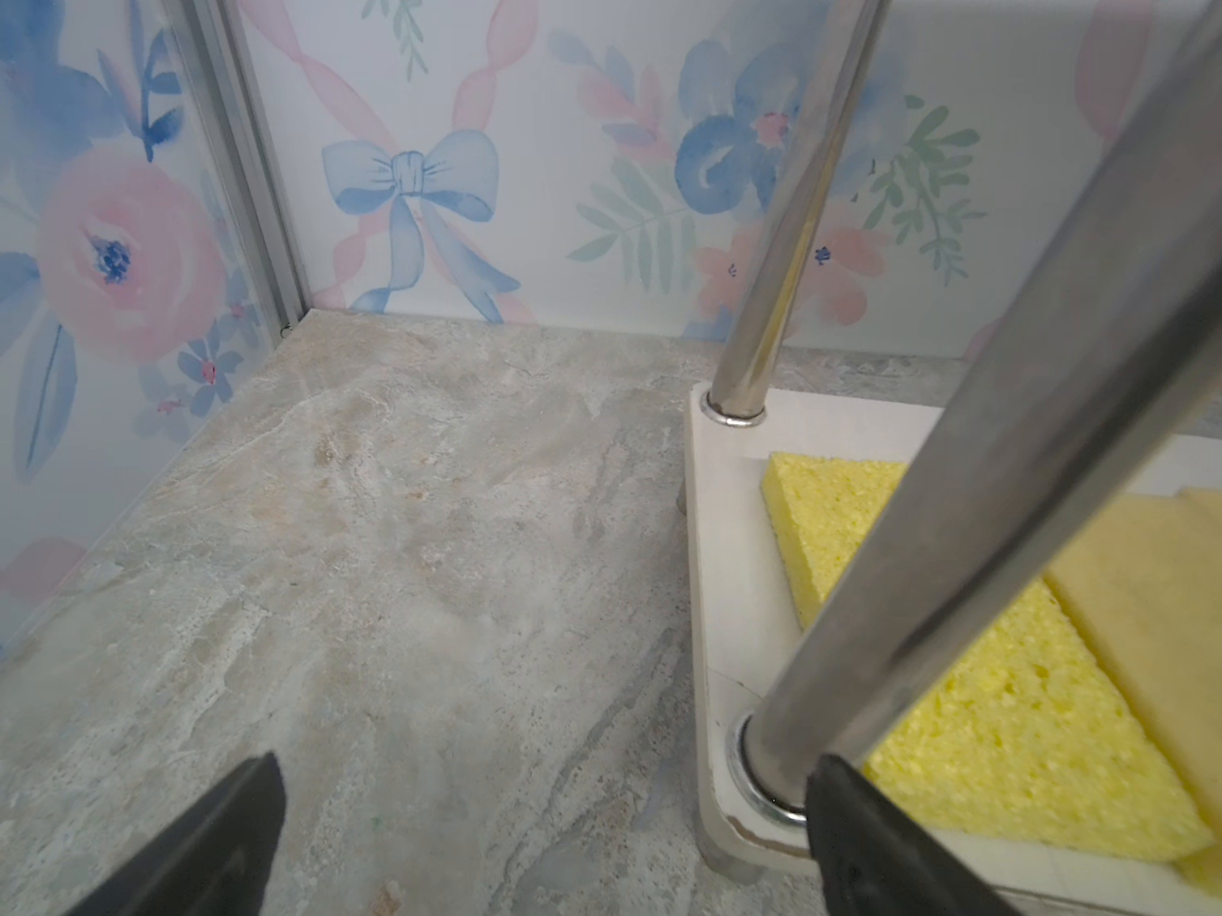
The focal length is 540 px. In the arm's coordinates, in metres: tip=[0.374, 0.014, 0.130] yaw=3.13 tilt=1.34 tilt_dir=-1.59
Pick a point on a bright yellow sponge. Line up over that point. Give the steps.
Bright yellow sponge: at (1022, 752)
Going straight down, the gripper lands: below the picture
Error right in the picture ≈ 0.122 m
Error up in the picture ≈ 0.021 m
Picture right, in the arm's axes = (cos(yaw), sin(yaw)) = (cos(3.13), sin(3.13)) = (-1.000, 0.012)
Picture up, in the arm's axes = (-sin(yaw), cos(yaw)) = (-0.012, -1.000)
Move = error right · picture right + error up · picture up = 0.122 · (-1.000, 0.012) + 0.021 · (-0.012, -1.000) = (-0.122, -0.020) m
Goal = tip + move = (0.374, 0.014) + (-0.122, -0.020) = (0.252, -0.006) m
Length of the move = √((-0.122)² + (-0.020)²) = 0.124 m
Lined up to begin with (within 0.02 m)? 0.124 ≥ 0.02, so no
